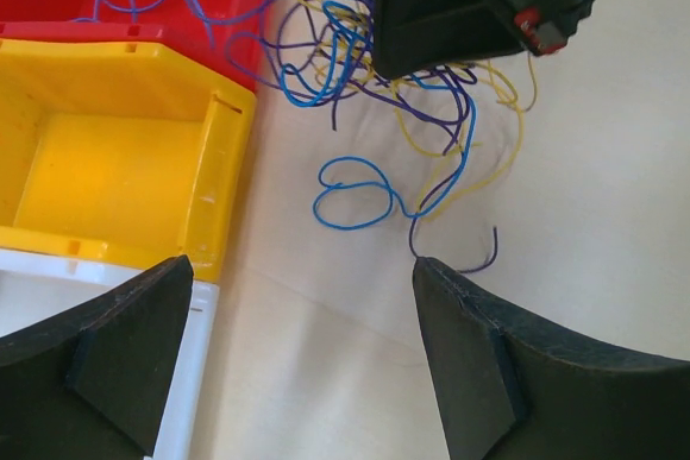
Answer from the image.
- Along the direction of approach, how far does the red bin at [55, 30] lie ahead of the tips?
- The red bin at [55, 30] lies ahead of the gripper tips, along the gripper axis, by 16.8 cm.
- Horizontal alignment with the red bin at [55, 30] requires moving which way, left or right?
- With respect to the fingers, the red bin at [55, 30] is located on the left.
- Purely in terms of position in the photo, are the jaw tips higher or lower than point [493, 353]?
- The jaw tips are higher in the photo.
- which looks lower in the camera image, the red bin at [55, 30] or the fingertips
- In the camera image, the fingertips appear lower than the red bin at [55, 30].
